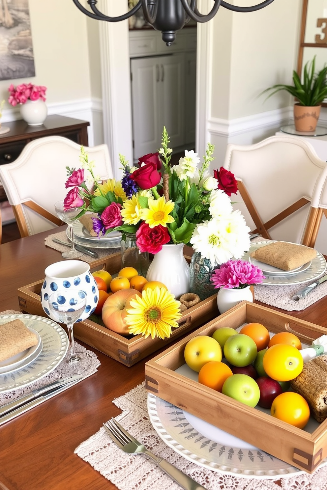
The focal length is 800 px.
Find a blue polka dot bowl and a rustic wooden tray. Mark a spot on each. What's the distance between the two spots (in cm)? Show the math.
Blue polka dot bowl: pixel (69, 282), depth ~ 176.8 cm
Rustic wooden tray: pixel (110, 337), depth ~ 180.4 cm
Offset across the image ~ 15.6 cm
Depth offset = 180.4 - 176.8 = 3.6 cm
Total distance = sqrt(offset across the image**2 + depth offset**2) = sqrt(15.6**2 + 3.6**2) = 16.0 cm
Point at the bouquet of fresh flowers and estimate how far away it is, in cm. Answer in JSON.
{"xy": [164, 204], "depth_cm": 183.9}
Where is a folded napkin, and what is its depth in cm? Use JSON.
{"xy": [284, 255], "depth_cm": 218.9}
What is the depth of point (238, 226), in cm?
183.5
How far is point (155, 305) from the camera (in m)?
1.793
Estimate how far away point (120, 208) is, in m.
1.896
